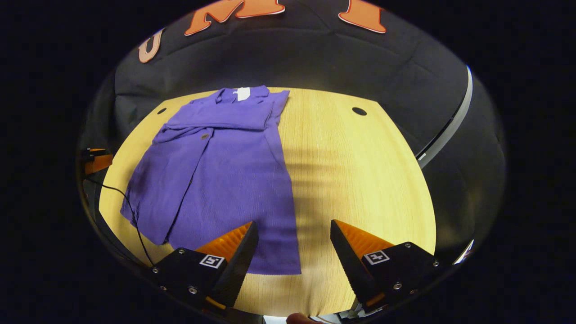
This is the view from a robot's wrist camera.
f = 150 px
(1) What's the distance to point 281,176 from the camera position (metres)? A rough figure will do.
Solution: About 0.24 metres
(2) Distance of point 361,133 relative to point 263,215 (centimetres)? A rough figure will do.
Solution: About 33 centimetres
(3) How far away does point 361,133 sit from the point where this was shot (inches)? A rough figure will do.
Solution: About 13 inches
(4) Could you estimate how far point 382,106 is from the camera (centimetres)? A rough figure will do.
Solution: About 49 centimetres
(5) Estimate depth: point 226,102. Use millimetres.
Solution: About 406 millimetres
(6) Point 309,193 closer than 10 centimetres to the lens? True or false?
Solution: False
